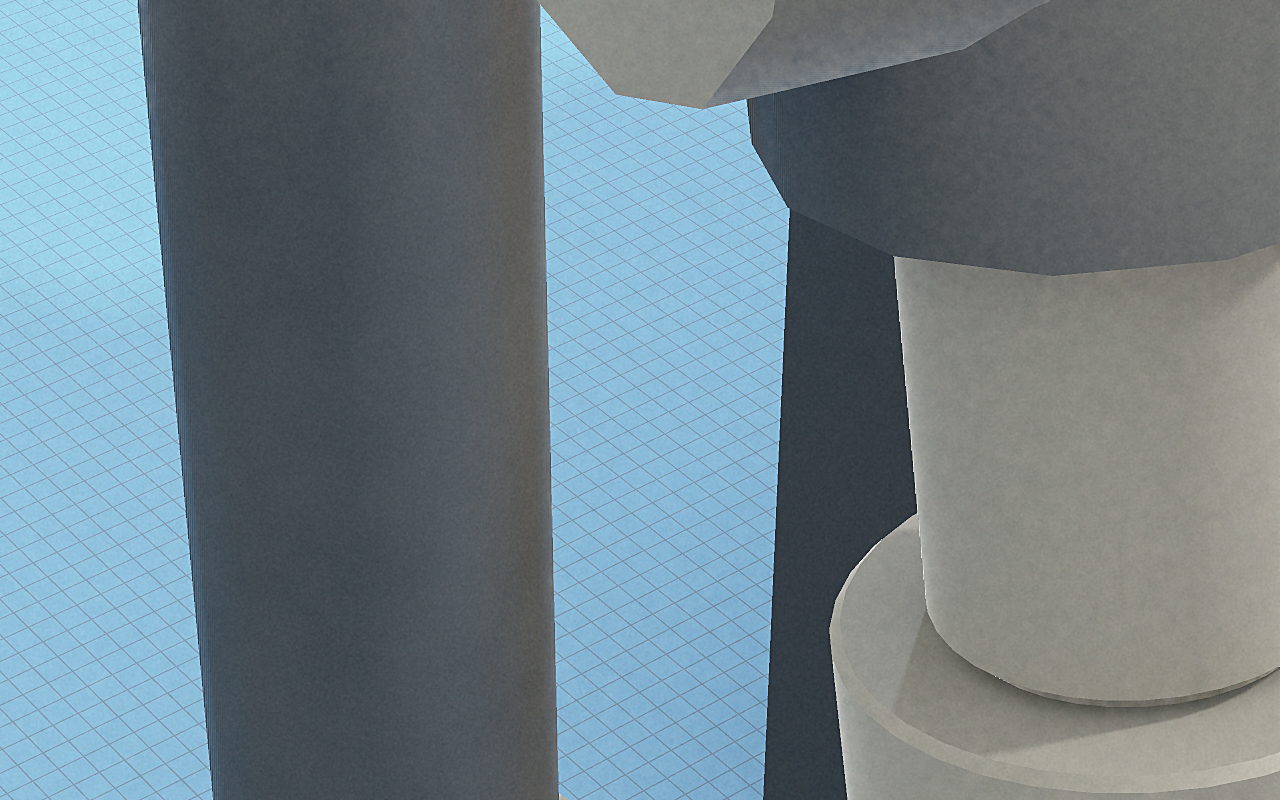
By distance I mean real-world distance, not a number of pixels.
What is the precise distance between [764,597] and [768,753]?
17.0 centimetres

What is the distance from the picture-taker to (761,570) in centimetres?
125.3

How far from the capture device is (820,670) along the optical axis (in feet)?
3.418

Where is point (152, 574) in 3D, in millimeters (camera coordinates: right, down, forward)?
(-169, 60, 1247)

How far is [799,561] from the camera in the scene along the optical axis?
102.5 cm

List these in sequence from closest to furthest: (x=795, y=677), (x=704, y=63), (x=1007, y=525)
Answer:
1. (x=704, y=63)
2. (x=1007, y=525)
3. (x=795, y=677)

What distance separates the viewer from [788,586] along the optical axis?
1.033m

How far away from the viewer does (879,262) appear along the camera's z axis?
947mm

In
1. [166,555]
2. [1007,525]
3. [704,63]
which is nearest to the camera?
[704,63]

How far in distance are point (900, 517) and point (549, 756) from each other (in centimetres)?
18.2

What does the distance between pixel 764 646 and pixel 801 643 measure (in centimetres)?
18.0

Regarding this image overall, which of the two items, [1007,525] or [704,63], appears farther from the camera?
[1007,525]

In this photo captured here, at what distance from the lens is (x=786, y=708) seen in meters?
1.060

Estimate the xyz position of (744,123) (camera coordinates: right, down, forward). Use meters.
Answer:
(0.043, -0.114, 1.484)

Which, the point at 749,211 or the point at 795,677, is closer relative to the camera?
the point at 795,677

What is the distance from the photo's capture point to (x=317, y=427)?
0.746 meters

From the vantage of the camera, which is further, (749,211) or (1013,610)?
(749,211)

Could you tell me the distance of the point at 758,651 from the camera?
47.99 inches

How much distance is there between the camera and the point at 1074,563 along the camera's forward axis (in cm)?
41.4

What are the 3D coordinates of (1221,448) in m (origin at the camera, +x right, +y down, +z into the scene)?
(0.066, 0.005, 0.406)

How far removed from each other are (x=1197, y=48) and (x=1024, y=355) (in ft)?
0.164

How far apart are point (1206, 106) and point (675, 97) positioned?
0.054 m
